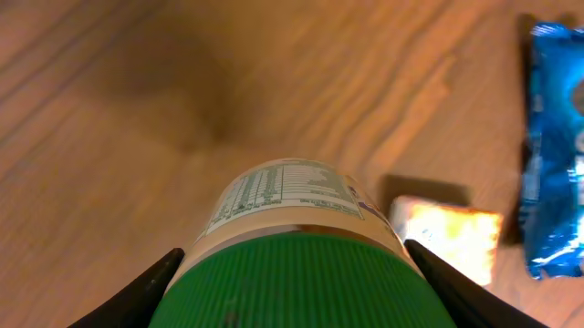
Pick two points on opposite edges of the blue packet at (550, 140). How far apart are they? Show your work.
True size ≈ 19.9 cm
Edges: (550, 22), (550, 277)
Size in pixels = 277 - 22 = 255 px
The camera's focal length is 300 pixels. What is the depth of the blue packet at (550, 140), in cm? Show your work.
Depth = focal length * true size / size in pixels = 300 * 19.9 / 255 = 23.4 cm
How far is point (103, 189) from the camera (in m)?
0.190
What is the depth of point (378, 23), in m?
0.214
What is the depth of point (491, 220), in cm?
20.0
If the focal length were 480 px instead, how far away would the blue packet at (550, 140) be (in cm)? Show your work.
Depth = focal length * true size / size in pixels = 480 * 19.9 / 255 = 37.5 cm
